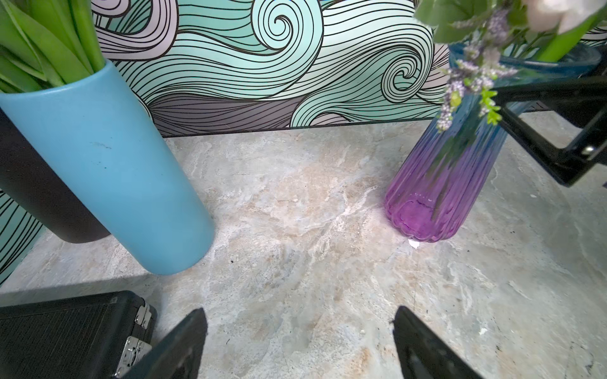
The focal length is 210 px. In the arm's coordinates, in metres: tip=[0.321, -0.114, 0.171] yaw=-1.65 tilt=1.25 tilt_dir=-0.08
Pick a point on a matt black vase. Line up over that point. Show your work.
Matt black vase: at (70, 226)
Going straight down, the gripper lands at: (300, 371)
Error right in the picture: about -0.314 m
Error up in the picture: about 0.143 m
Picture right, in the arm's axes = (cos(yaw), sin(yaw)) = (cos(-1.65), sin(-1.65)) = (-0.079, -0.997)
Picture up, in the arm's axes = (-sin(yaw), cos(yaw)) = (0.997, -0.079)
Move = error right * picture right + error up * picture up = -0.314 * (-0.079, -0.997) + 0.143 * (0.997, -0.079) = (0.167, 0.302) m
New position = tip + move = (0.321, -0.114) + (0.167, 0.302) = (0.488, 0.188) m
Length of the move = sqrt(0.167^2 + 0.302^2) = 0.345 m
Lined up before the move (within 0.02 m)? 0.345 >= 0.02, so no
